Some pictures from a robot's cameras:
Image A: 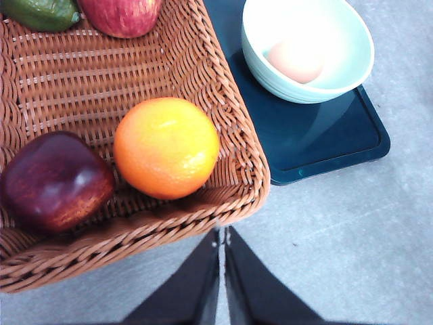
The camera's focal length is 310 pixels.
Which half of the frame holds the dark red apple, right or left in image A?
left
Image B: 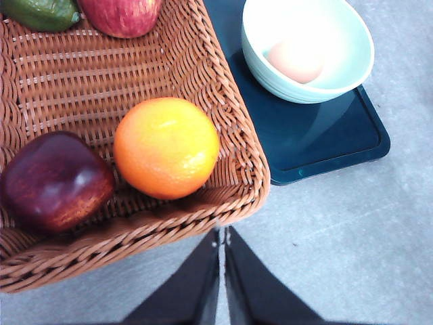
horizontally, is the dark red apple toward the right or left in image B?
left
